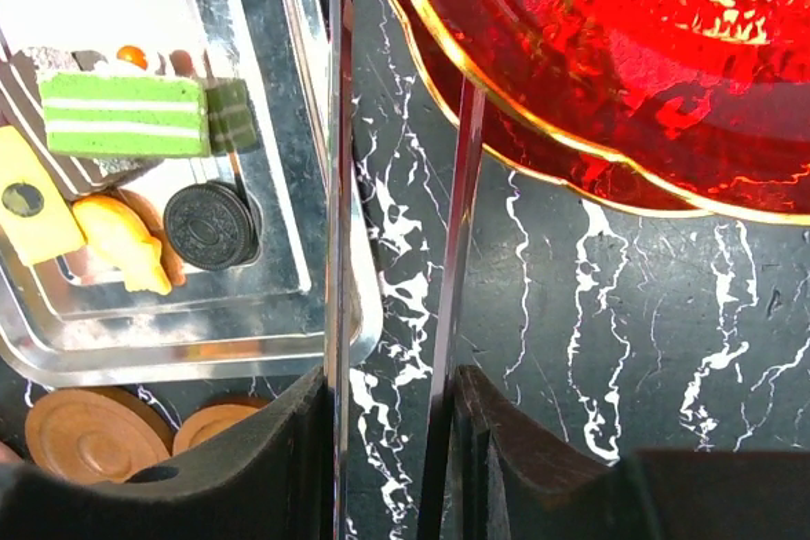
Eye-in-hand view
**If we only count the gripper's forward direction, how far is the black cookie located at <208, 225> from the fingertips?**
Approximately 5.2 inches.

**Which direction and how far sideways to align the fingertips with the black cookie located at <208, 225>?**
3.9 inches left, more or less.

